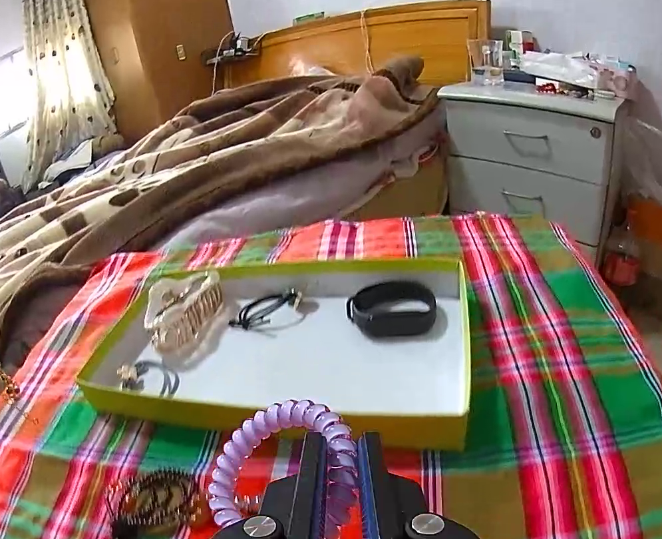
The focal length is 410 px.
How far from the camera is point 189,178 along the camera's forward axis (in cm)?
69.9

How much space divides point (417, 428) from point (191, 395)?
0.534ft

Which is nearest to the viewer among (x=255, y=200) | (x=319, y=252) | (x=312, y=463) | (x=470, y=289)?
(x=312, y=463)

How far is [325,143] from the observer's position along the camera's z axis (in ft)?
2.614

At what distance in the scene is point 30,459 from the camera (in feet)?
0.766

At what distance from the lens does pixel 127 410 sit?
255 millimetres

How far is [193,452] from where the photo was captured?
0.230 m

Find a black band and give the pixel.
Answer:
(394, 309)

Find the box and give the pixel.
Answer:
(464, 356)

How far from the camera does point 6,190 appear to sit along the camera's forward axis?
5.515 feet

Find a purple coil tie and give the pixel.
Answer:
[275,429]

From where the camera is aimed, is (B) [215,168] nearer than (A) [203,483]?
No

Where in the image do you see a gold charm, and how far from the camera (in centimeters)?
(145, 374), 29.8 centimeters

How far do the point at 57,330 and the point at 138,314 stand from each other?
0.460 feet

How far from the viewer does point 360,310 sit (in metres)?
0.308

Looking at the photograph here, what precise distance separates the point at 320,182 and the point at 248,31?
5.477 ft

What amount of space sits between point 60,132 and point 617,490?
2.865 m

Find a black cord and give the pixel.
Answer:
(268, 312)

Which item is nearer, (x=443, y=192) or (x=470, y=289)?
(x=470, y=289)

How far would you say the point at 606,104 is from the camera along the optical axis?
0.676 m

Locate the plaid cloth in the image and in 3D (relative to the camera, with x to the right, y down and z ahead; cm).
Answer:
[574, 429], at (14.3, 8.7, 19.4)

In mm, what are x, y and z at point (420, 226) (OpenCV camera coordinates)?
(91, -45, 416)

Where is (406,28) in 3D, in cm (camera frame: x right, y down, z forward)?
(24.7, -84.3, 122.6)
